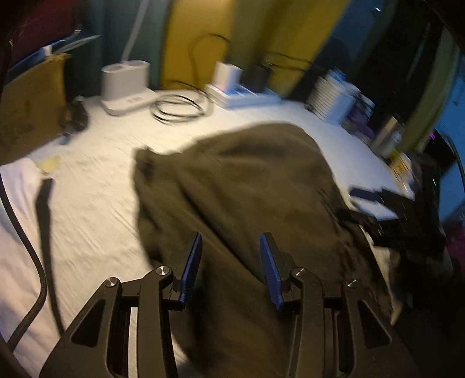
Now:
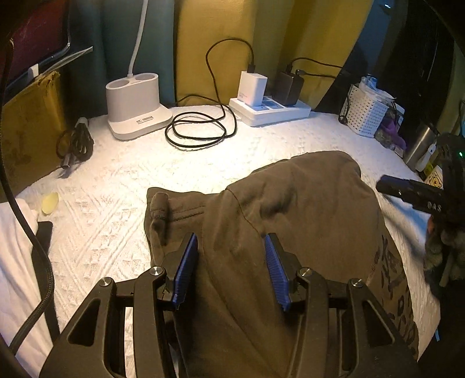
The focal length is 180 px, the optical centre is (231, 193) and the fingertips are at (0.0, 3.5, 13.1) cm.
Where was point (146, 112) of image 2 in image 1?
[135, 93]
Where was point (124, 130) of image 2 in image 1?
[116, 107]
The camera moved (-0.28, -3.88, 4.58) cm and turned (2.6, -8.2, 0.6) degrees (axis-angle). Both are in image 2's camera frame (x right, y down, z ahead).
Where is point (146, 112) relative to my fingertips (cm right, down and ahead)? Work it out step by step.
In image 1: (135, 93)
Lens distortion: too large to triangulate
Depth by eye ≈ 25.1 cm
Right of the camera ≈ -14.0 cm
Down from the camera ≈ -13.3 cm
From the fingertips = (right, down, depth) − fingertips = (-14.0, -13.3, 25.1) − (0.0, 3.5, 13.1) = (-14.0, -16.8, 12.0) cm
Between the fingers? no
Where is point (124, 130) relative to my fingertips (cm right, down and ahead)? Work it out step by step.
In image 1: (116, 107)
Lens distortion: too large to triangulate
Depth by eye ≈ 21.5 cm
Right of the camera ≈ -15.5 cm
Down from the camera ≈ -9.0 cm
From the fingertips = (right, down, depth) − fingertips = (-15.5, -9.0, 21.5) − (0.0, 3.5, 13.1) = (-15.5, -12.5, 8.4) cm
Between the fingers? no
